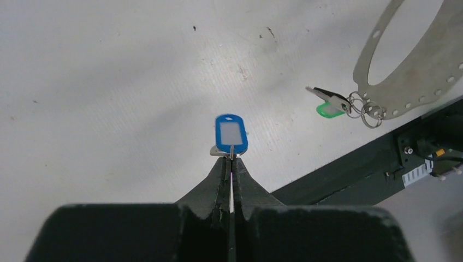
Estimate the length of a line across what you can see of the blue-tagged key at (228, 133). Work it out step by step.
Physical span ≈ 2.1 cm
Opposite edges: (216, 134), (246, 133)
Span in the image = √((246 − 216)² + (134 − 133)²) = 30 px
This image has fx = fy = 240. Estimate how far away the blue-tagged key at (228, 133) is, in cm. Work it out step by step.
Distance = focal length × physical span ÷ span in the image = 240 × 2.1 ÷ 30 = 16.8 cm
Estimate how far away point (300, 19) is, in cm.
33.8
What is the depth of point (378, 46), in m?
0.369
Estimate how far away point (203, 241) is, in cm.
5.1
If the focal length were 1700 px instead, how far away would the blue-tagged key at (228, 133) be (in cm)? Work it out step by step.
Distance = focal length × physical span ÷ span in the image = 1700 × 2.1 ÷ 30 = 119.0 cm
